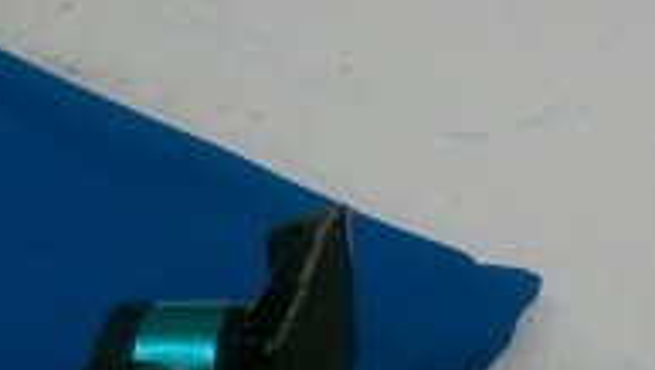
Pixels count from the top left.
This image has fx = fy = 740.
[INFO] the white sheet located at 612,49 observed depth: 10.4 inches
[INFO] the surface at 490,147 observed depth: 9.3 inches
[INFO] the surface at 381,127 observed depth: 9.8 inches
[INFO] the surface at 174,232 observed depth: 8.5 inches
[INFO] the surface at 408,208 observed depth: 8.7 inches
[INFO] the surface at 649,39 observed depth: 10.5 inches
